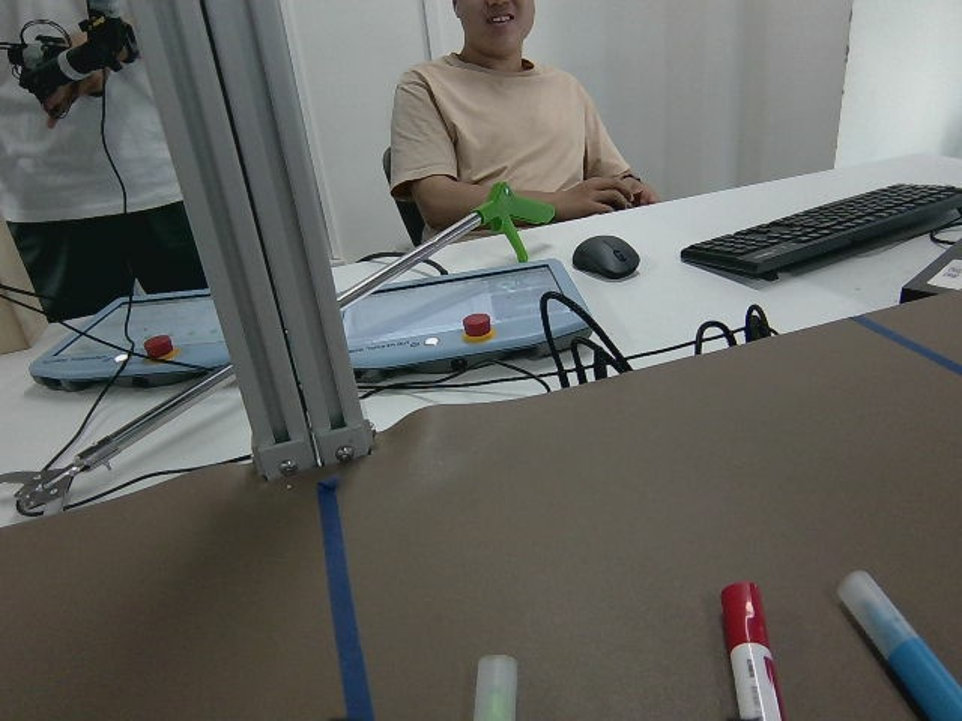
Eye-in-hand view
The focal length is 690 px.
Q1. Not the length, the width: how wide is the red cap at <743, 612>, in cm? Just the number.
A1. 1.6

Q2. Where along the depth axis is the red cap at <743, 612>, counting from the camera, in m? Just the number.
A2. 0.279

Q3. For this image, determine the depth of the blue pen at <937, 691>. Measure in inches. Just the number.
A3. 9.4

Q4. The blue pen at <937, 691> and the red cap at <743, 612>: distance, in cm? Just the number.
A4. 6.7

